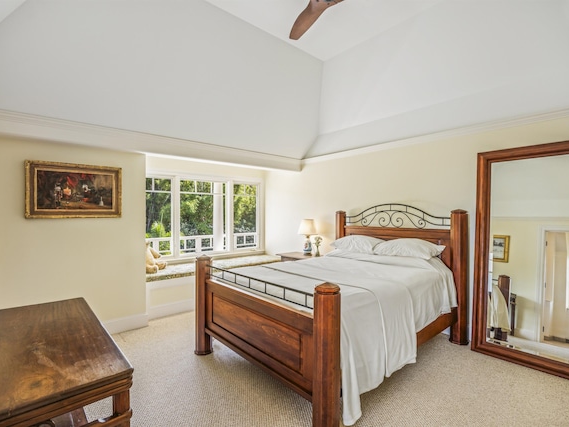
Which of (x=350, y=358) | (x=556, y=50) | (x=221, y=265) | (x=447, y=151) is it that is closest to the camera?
(x=350, y=358)

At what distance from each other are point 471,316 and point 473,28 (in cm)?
287

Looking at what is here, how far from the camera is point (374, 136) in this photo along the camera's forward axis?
14.0 ft

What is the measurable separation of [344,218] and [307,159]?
4.36 ft

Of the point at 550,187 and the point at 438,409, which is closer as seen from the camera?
the point at 438,409

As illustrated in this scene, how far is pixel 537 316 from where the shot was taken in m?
2.91

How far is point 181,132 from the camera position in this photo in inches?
149

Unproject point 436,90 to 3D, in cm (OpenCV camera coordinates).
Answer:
(172, -140, 347)

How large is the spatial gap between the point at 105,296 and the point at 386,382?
3.12 metres

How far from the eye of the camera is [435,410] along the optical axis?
2179 millimetres

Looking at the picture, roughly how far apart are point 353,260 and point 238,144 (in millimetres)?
2310

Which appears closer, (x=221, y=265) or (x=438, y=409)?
(x=438, y=409)

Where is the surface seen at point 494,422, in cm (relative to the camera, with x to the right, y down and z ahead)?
(141, 141, 206)

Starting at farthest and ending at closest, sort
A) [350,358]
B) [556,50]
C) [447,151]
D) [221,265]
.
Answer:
[221,265] → [447,151] → [556,50] → [350,358]

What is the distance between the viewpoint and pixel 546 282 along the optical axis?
287 centimetres

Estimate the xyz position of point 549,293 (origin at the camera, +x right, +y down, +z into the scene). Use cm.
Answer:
(245, 74, 285)

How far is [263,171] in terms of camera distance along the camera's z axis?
616 cm

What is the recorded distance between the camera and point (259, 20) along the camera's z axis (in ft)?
9.87

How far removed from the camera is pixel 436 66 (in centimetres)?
324

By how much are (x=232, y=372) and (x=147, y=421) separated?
2.54 feet

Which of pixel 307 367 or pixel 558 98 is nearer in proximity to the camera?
pixel 307 367

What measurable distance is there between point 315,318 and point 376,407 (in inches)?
38.1

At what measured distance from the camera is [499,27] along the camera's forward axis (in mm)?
2745
